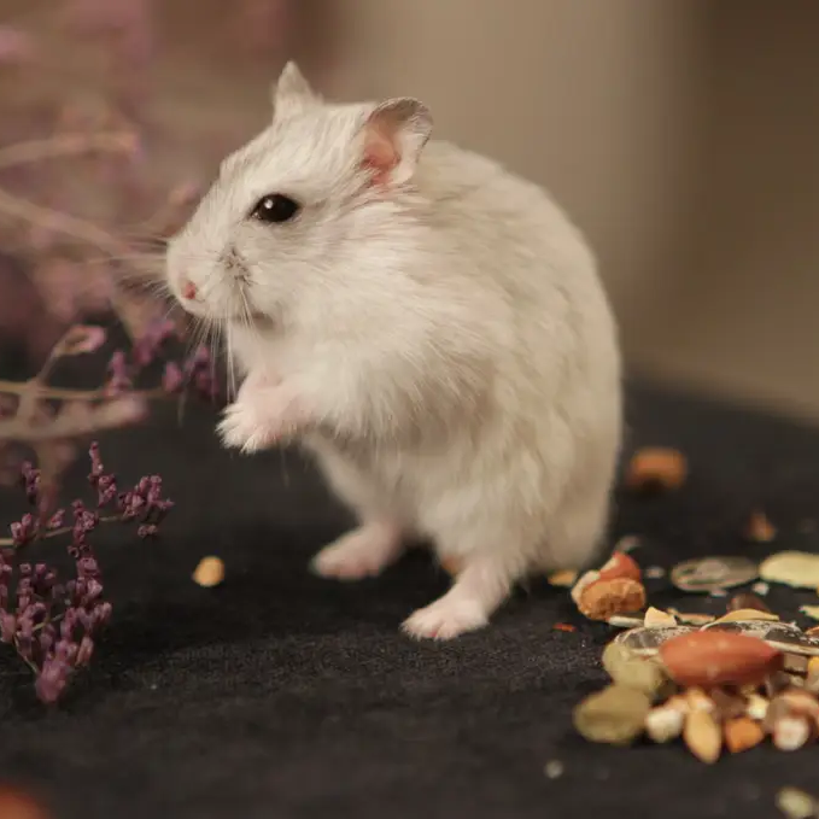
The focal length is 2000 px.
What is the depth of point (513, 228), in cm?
26.8
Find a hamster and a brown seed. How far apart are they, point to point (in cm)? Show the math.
Hamster: pixel (414, 344), depth ≈ 25.1 cm
Brown seed: pixel (719, 659), depth ≈ 23.2 cm
Offset in the image plane ≈ 5.1 cm
Depth offset = 25.1 − 23.2 = 1.9 cm
Straight-line distance = √(offset in the image plane² + depth offset²) = √(5.1² + 1.9²) = 5.4 cm
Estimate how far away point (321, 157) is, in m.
0.26
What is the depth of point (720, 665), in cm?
23.2
